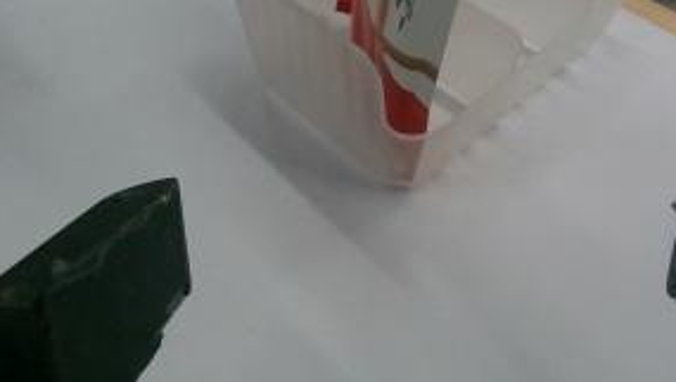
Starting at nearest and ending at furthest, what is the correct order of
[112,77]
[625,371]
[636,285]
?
[625,371], [636,285], [112,77]

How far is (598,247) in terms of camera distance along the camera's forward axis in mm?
246

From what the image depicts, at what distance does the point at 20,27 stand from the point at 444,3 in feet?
1.027

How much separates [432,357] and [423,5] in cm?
14.3

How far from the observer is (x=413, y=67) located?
0.199m

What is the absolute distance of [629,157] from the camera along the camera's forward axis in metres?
0.278

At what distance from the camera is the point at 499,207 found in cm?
26.1

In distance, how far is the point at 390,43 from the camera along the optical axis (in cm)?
20.9

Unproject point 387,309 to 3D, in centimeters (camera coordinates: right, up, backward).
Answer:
(2.3, -5.3, -23.3)

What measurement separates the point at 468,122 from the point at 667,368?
140mm

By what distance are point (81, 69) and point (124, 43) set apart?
32 mm

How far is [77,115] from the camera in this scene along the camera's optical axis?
308mm

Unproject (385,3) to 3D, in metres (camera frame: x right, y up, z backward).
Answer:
(0.021, 0.081, -0.218)

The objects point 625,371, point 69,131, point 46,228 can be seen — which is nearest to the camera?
point 625,371

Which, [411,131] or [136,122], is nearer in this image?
[411,131]

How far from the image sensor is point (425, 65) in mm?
193

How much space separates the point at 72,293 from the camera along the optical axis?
0.211ft

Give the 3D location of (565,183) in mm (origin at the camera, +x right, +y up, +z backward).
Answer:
(124, 4, -269)

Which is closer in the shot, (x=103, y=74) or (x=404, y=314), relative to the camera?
(x=404, y=314)

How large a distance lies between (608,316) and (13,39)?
38.8cm

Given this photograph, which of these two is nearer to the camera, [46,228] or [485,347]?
[485,347]

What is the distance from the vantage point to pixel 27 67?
0.332 m

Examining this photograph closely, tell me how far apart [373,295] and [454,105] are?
0.127 meters
